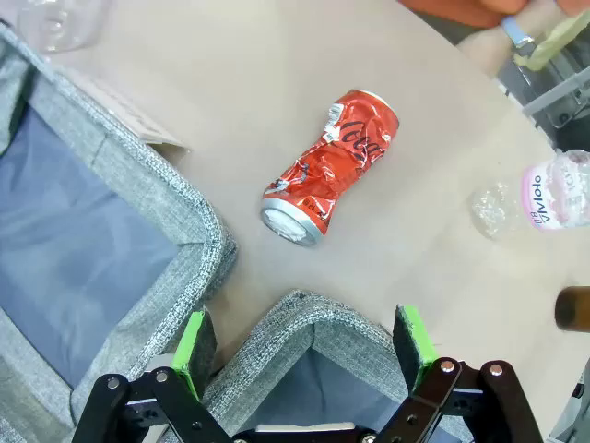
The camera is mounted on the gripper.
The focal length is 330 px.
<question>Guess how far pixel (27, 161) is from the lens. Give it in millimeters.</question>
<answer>The camera is 228 mm from pixel (27, 161).</answer>
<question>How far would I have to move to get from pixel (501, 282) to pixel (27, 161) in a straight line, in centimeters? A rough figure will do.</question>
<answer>roughly 47 cm</answer>
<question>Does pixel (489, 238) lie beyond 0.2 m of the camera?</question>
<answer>yes</answer>
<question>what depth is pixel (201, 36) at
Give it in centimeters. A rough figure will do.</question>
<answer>Estimated at 27 cm.</answer>
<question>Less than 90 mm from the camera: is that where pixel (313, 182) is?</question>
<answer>no</answer>
